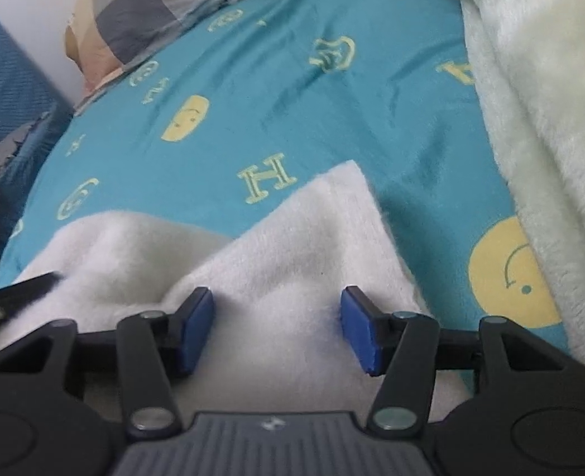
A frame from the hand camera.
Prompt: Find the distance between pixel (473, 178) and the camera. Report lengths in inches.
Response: ~9.4 inches

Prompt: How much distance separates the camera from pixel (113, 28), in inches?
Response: ~30.5 inches

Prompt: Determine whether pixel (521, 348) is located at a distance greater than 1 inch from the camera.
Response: yes

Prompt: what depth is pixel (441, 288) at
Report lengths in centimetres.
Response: ~20.3 centimetres

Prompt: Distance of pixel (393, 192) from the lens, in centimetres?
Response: ~26.1 centimetres

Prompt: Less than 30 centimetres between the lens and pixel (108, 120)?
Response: no

